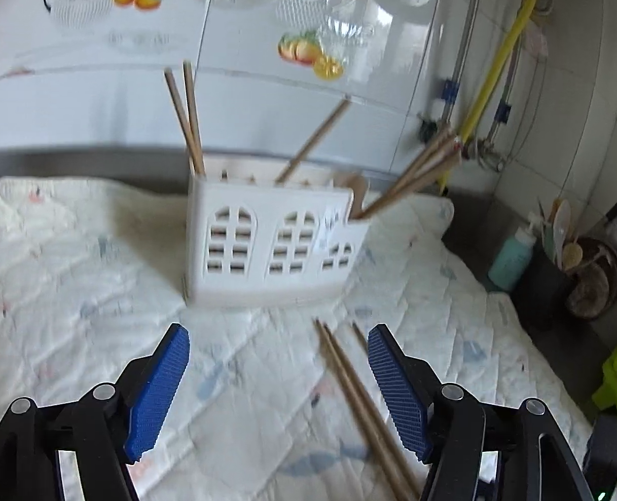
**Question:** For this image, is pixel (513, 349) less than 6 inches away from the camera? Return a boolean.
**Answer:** false

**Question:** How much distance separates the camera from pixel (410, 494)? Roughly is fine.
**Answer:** It's roughly 7 inches from the lens.

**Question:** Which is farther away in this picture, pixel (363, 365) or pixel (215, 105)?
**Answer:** Pixel (215, 105) is the more distant one.

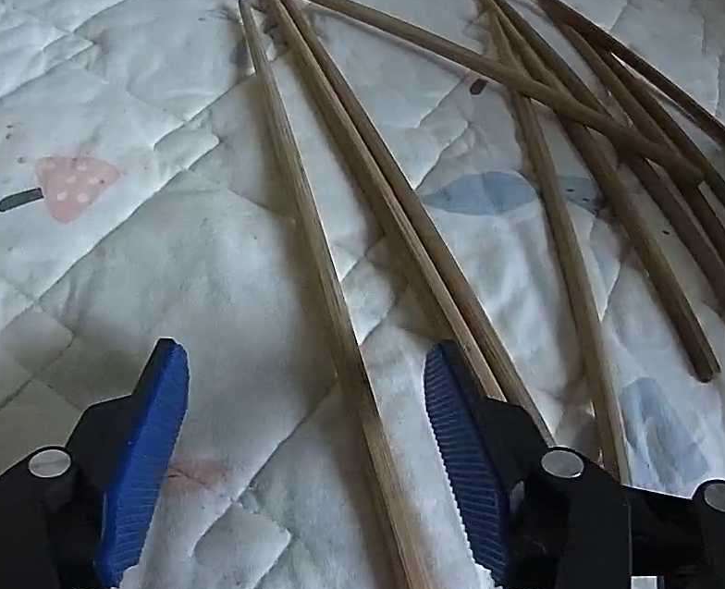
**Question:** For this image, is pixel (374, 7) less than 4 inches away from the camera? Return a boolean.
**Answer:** false

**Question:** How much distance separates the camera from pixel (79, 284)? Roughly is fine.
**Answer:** It's roughly 5 inches from the lens.

